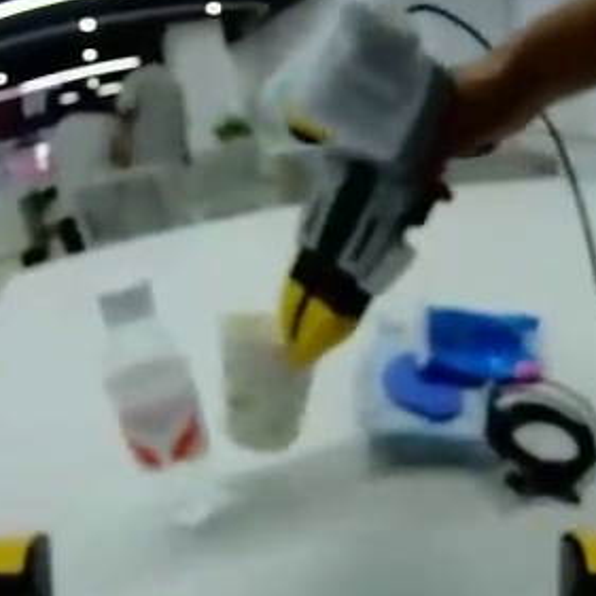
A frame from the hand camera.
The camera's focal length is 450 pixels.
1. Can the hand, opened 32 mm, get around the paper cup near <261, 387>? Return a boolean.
false
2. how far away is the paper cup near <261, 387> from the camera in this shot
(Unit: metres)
0.284
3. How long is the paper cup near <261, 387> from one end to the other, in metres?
0.094
